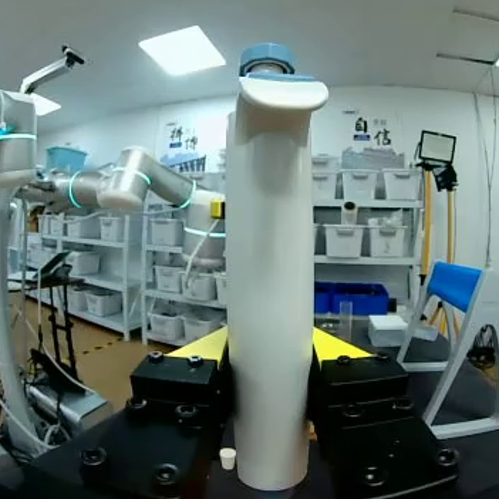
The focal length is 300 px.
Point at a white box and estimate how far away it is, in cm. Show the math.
Location: (343, 238)
Endpoints: (326, 240), (361, 240)
Span in pixels = 361 - 326 = 35 px
Real span ≈ 25.4 cm
Depth = focal length * real span / span in pixels = 300 * 25.4 / 35 = 217.7 cm
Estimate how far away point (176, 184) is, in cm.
88.8
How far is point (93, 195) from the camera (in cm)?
78.1
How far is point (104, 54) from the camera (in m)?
2.15
